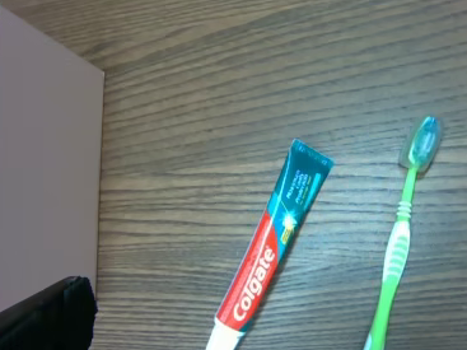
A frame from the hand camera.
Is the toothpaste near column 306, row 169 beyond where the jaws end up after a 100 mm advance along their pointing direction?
yes
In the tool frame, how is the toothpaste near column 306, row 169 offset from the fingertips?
right 13 mm; down 53 mm; forward 170 mm
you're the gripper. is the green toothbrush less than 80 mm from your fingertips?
no
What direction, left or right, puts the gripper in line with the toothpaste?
right
